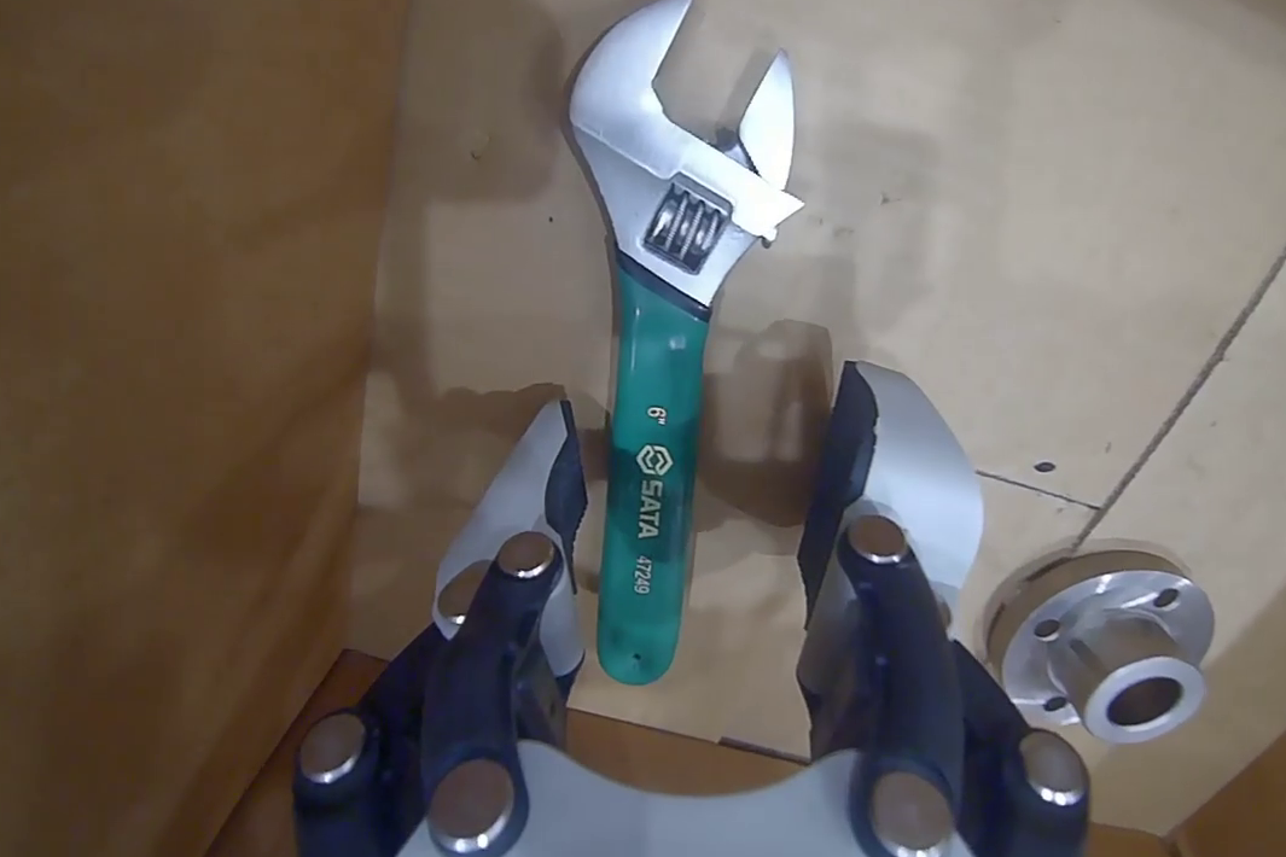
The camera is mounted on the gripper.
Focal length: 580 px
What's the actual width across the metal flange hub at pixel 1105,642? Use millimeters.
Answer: I'd estimate 60 millimeters.
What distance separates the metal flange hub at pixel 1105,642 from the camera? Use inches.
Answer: That's 5.4 inches.
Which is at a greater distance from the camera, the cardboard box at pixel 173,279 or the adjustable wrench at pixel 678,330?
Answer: Probably the adjustable wrench.
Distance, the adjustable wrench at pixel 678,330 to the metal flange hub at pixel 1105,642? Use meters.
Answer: Just about 0.130 meters.
